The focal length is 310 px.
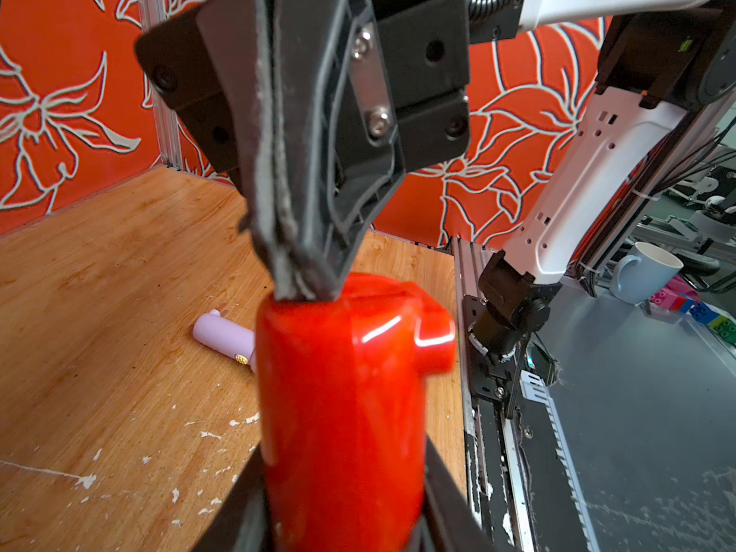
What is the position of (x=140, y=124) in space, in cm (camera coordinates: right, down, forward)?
(-50.9, -31.6, 65.4)

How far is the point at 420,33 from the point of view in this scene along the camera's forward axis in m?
0.095

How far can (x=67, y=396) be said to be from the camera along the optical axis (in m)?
0.306

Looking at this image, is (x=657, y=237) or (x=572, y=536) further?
(x=657, y=237)

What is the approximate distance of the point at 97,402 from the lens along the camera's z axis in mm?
309

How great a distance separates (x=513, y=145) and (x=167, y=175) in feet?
2.484

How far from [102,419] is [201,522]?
0.473 ft

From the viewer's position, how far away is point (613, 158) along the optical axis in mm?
326

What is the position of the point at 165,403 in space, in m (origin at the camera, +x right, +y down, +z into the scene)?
(-0.219, 0.129, 0.326)

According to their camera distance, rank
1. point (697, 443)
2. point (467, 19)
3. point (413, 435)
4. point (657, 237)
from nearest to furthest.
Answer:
point (413, 435), point (467, 19), point (697, 443), point (657, 237)

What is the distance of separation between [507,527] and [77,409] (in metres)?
0.447

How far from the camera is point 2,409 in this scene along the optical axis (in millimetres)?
282

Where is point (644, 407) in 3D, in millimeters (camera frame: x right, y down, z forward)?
(400, 180, 494)

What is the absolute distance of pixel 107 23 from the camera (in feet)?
1.708

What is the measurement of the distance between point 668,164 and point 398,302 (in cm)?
76.8

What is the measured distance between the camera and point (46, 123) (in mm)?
472

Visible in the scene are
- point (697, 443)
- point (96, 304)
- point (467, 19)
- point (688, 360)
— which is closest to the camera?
point (467, 19)

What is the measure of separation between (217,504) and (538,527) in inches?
12.26

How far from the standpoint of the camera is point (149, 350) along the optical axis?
36.6 centimetres

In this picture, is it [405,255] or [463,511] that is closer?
[463,511]

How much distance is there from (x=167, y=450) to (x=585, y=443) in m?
0.489

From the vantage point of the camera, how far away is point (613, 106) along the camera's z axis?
32.1 centimetres

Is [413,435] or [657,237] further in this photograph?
[657,237]
